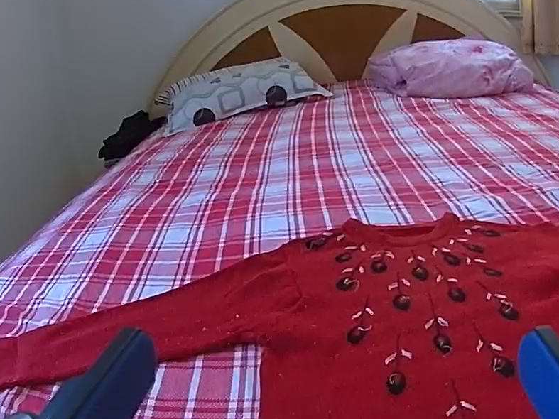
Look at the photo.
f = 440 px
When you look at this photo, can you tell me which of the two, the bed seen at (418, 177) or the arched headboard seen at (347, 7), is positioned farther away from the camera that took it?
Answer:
the arched headboard
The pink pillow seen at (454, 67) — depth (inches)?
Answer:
58.7 inches
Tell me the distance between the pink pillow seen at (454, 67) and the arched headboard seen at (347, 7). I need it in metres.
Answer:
0.624 metres
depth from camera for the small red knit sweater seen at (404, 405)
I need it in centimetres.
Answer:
34.3 centimetres
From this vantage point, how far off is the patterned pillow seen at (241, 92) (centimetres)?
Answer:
149.8 centimetres
